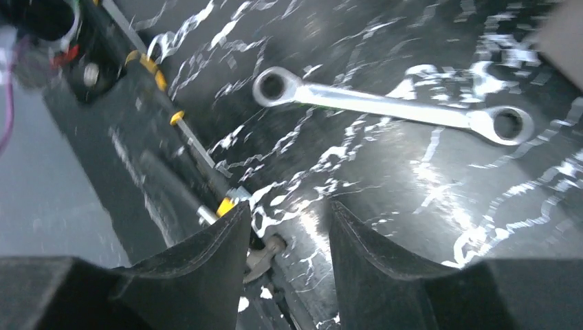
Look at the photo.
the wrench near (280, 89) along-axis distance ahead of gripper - 16 cm
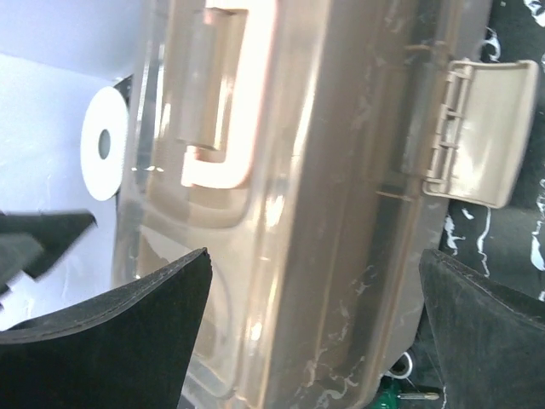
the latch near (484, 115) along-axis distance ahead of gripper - 12 cm
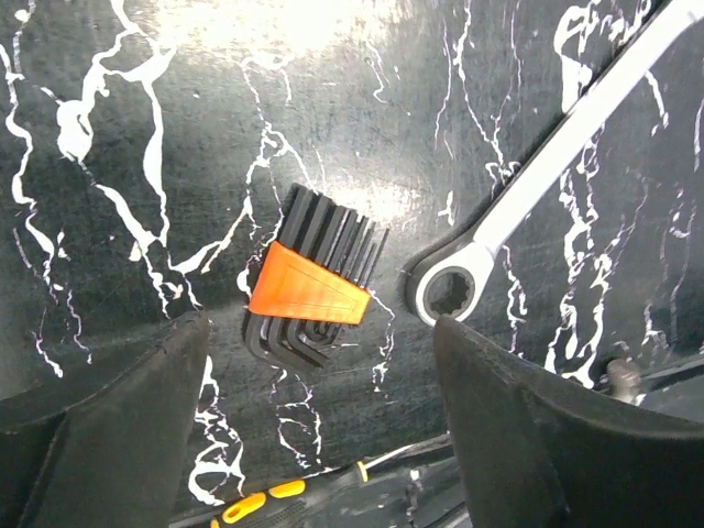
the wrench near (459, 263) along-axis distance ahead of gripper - 6 cm
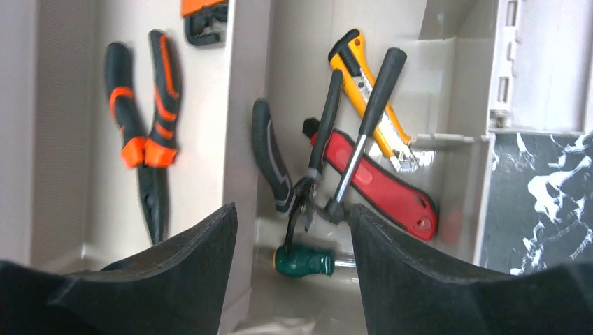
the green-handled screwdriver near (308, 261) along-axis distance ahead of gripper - 4 cm
